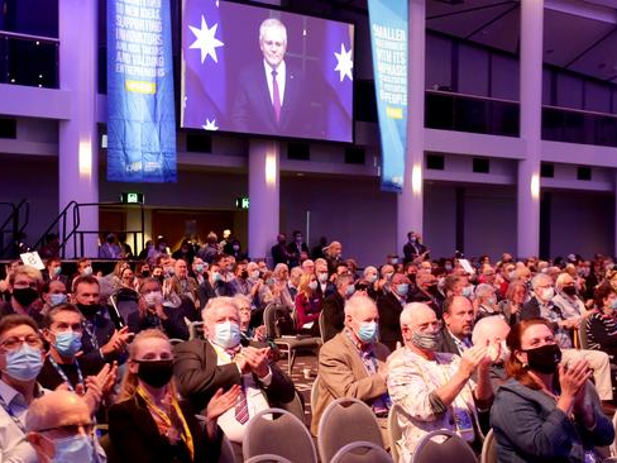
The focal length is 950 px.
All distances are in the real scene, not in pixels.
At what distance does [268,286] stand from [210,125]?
19.0 ft

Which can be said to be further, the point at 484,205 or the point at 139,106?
the point at 484,205

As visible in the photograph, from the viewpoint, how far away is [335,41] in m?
21.3

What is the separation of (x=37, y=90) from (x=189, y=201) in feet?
23.5

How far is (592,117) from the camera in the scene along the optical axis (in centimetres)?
2778

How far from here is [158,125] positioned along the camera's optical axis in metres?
18.2

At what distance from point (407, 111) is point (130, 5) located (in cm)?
755

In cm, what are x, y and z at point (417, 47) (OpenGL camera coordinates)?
(266, 447, -2299)

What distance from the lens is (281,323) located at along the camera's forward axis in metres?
12.5

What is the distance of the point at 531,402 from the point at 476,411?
1049 mm

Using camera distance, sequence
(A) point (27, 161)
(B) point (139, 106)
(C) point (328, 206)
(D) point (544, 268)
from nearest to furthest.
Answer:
(D) point (544, 268) < (B) point (139, 106) < (A) point (27, 161) < (C) point (328, 206)

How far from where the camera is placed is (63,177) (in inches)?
709

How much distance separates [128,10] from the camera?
17735 millimetres

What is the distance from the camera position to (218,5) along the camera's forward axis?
19.2 metres

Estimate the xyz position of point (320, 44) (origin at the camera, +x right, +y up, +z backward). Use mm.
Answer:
(265, 4117, -20889)

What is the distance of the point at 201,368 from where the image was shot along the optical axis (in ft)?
16.9

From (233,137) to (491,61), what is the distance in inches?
511

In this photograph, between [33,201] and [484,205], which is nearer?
[33,201]

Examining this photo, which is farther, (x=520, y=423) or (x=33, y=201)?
(x=33, y=201)

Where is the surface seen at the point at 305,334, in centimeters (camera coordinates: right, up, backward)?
(-4, -134, -1228)

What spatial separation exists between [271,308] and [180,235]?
13.0 m

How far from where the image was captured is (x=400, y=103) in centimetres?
2179

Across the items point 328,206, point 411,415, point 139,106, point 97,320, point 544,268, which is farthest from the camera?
point 328,206
